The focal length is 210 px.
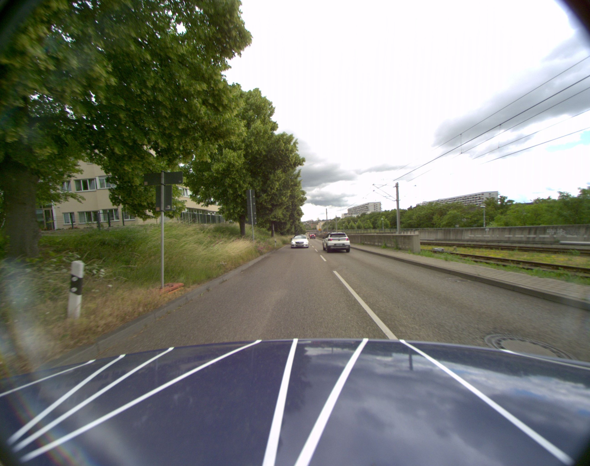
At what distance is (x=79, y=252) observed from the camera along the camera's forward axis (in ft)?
22.6

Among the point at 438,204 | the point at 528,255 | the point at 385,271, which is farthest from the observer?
the point at 438,204

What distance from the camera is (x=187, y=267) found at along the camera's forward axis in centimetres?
691

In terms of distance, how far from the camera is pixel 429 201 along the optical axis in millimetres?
77101

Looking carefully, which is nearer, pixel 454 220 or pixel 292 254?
pixel 292 254

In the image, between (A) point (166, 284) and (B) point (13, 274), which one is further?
(A) point (166, 284)

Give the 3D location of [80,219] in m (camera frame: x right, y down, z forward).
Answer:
(-24.75, -1.85, 23.73)

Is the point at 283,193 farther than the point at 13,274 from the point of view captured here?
Yes

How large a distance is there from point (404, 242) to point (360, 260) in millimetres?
3808

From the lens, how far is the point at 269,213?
60.2 ft

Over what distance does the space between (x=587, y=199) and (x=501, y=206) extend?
169 ft

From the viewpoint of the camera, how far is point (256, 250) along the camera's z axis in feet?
44.0

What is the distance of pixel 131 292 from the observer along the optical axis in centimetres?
479

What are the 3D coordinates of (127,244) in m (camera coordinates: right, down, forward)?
(-6.82, 0.35, 8.38)

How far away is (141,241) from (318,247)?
18.0 meters

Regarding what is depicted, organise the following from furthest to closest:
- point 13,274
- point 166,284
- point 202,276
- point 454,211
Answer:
1. point 454,211
2. point 202,276
3. point 166,284
4. point 13,274

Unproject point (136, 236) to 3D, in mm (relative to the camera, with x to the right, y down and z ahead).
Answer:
(-6874, 75, 8941)

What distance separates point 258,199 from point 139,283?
11.6m

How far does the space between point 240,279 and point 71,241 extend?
632cm

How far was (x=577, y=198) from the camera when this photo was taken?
18.6m

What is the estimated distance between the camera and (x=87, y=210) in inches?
924

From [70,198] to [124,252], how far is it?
23.8ft

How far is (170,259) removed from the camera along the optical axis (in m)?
8.09
